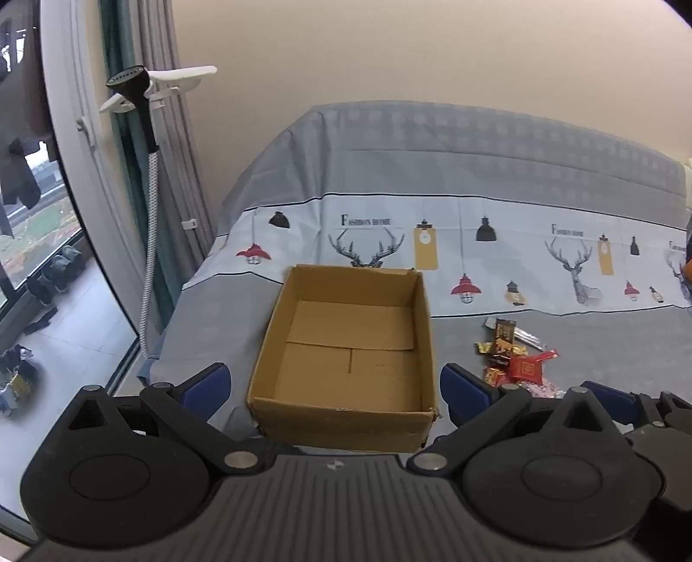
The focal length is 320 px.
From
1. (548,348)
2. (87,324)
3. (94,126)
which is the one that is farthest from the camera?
(87,324)

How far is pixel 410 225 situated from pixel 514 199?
316mm

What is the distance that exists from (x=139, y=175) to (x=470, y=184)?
38.82 inches

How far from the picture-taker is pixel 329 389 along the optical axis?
571 millimetres

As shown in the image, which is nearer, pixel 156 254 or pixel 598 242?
pixel 598 242

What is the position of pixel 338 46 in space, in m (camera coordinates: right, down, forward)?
(-0.006, -0.729, 0.768)

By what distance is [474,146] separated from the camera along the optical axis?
761mm

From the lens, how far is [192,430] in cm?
6.8

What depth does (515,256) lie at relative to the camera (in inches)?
30.07

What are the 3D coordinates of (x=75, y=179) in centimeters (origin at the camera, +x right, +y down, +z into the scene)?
(-84.5, -35.0, 71.5)

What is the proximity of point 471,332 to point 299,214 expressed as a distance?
20.60 inches

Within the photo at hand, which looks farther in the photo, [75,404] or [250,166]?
[250,166]

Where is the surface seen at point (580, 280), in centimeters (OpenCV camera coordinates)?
(68.2, -2.5, 73.1)

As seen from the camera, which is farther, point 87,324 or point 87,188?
point 87,324

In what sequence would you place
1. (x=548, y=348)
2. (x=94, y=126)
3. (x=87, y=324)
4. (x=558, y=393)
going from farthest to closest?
1. (x=87, y=324)
2. (x=94, y=126)
3. (x=548, y=348)
4. (x=558, y=393)

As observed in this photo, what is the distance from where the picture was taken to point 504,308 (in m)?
0.722

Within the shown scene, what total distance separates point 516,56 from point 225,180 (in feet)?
3.603

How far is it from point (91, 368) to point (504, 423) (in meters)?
1.758

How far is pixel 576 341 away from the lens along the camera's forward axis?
628mm

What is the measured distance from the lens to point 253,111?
931mm

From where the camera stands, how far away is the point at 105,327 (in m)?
1.436

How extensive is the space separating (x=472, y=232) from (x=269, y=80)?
780mm

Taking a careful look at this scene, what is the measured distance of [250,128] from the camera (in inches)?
38.23
